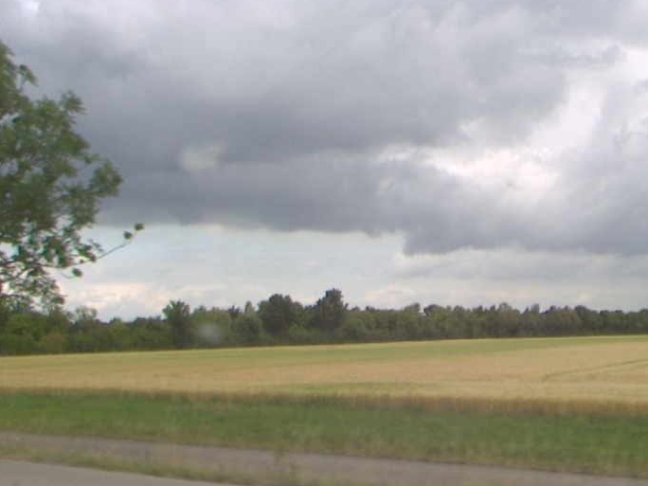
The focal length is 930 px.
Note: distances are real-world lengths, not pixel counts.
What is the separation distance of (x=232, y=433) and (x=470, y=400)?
6.72 metres

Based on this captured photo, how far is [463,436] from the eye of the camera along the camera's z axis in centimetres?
1863

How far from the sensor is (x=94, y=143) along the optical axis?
53.4 feet

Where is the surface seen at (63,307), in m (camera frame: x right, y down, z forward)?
(-4.41, 1.10, 16.47)

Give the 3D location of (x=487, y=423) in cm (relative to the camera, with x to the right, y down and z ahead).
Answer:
(374, 396, 2073)

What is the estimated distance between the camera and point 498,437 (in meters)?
18.5

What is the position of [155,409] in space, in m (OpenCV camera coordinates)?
(-4.83, 4.71, 27.37)

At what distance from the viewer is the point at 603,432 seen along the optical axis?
60.1 feet

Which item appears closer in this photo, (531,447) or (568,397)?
(531,447)

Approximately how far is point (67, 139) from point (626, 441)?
1118 cm

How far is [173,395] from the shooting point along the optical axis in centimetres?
3074

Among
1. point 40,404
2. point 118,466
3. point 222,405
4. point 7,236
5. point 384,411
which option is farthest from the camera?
point 40,404

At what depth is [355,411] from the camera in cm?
2394

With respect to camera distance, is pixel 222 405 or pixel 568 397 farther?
pixel 222 405

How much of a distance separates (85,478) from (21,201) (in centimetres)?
522

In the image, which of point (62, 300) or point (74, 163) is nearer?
point (74, 163)

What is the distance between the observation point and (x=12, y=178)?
14.9 metres

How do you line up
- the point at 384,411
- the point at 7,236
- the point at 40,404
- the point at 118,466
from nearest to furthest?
the point at 118,466, the point at 7,236, the point at 384,411, the point at 40,404

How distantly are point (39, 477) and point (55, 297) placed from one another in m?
5.51

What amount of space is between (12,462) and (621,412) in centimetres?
1403

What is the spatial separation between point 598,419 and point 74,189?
12.5 metres

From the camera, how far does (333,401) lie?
26.5 metres

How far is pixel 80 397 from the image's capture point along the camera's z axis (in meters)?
31.8
